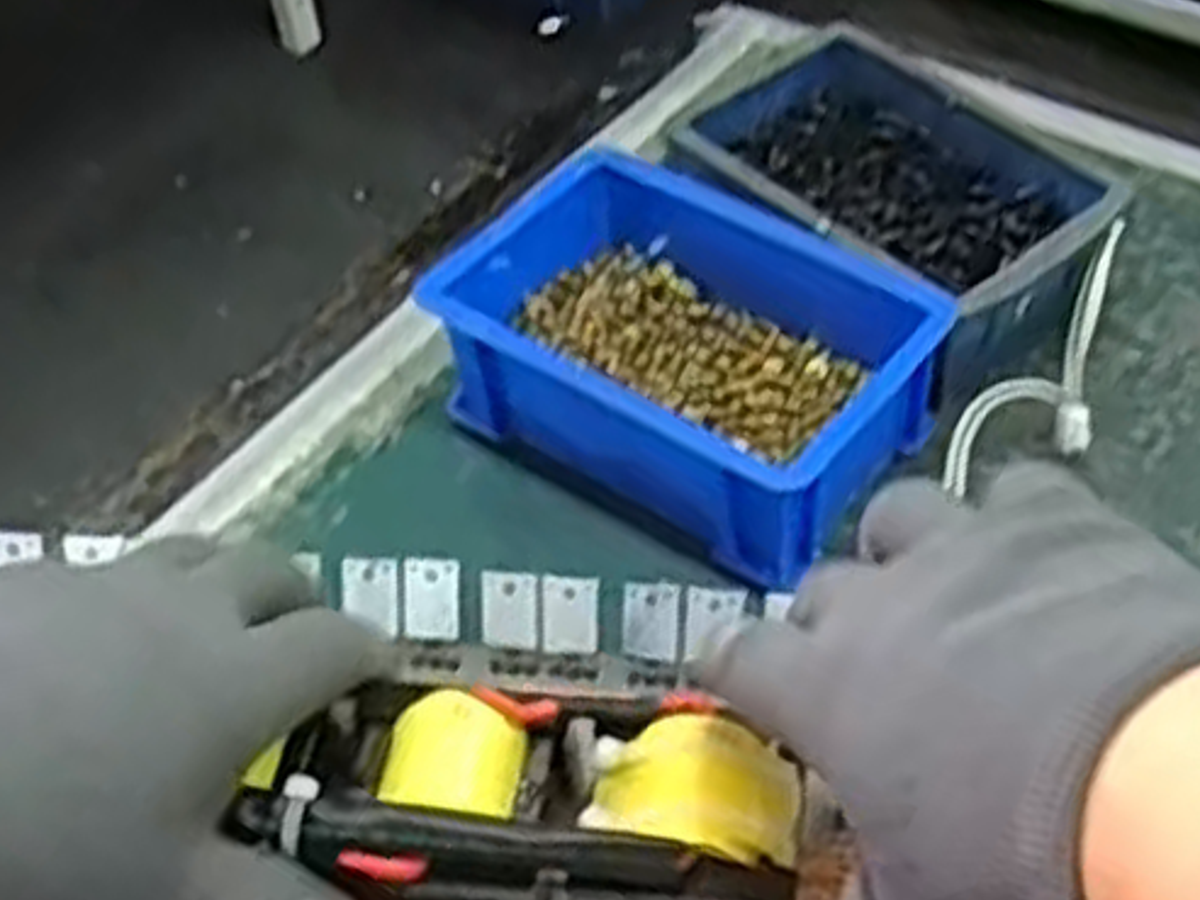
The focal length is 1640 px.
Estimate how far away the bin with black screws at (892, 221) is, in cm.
57.5
